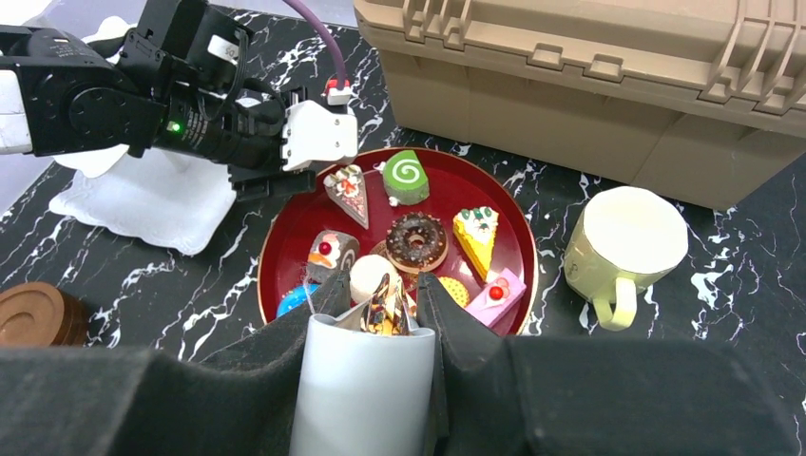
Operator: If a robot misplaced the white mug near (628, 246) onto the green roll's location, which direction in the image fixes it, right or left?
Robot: Right.
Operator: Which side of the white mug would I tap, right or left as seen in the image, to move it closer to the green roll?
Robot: Right.
